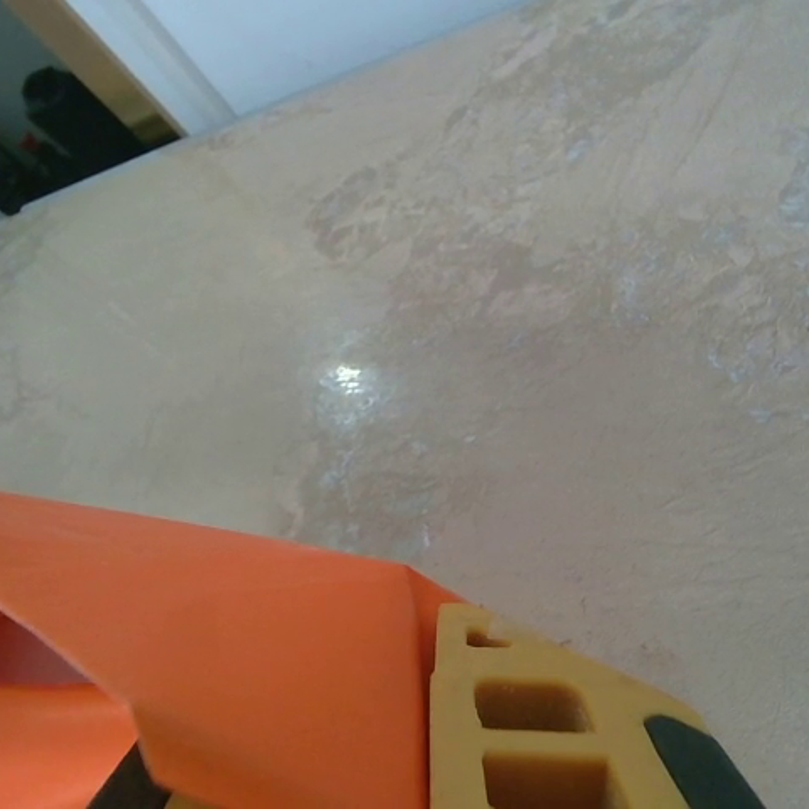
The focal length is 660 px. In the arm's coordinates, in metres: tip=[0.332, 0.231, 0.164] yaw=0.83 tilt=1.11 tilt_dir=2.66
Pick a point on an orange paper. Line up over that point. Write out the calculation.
Orange paper: at (231, 624)
Where the gripper would land: (662, 753)
Error right in the picture ≈ -0.014 m
Error up in the picture ≈ -0.001 m
Picture right, in the arm's axes = (cos(yaw), sin(yaw)) = (cos(0.83), sin(0.83)) = (0.675, 0.738)
Picture up, in the arm's axes = (-sin(yaw), cos(yaw)) = (-0.738, 0.675)
Move = error right * picture right + error up * picture up = -0.014 * (0.675, 0.738) + (-0.001) * (-0.738, 0.675) = (-0.009, -0.011) m
Goal = tip + move = (0.332, 0.231) + (-0.009, -0.011) = (0.323, 0.220) m
Distance to move = sqrt((-0.009)^2 + (-0.011)^2) = 0.014 m
Already lined up (within 0.02 m)? 0.014 < 0.02, so yes
